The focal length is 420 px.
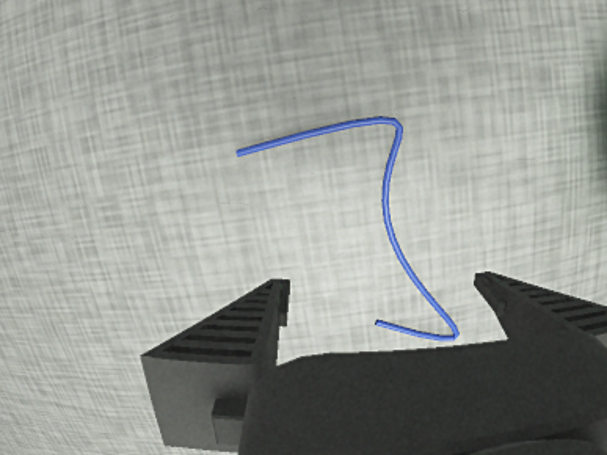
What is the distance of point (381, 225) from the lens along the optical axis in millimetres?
235

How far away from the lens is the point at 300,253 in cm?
24.2

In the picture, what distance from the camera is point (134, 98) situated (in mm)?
214

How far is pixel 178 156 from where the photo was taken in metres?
0.224

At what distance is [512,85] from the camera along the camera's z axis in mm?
205

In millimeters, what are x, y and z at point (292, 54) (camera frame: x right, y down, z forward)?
(-6, -89, 204)

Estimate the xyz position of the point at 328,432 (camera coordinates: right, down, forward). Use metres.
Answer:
(0.003, 0.027, 0.051)

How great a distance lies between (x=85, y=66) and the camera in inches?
8.18

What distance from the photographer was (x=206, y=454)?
12.14 inches

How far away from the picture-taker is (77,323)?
0.269 m

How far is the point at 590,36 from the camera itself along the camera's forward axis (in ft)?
0.627
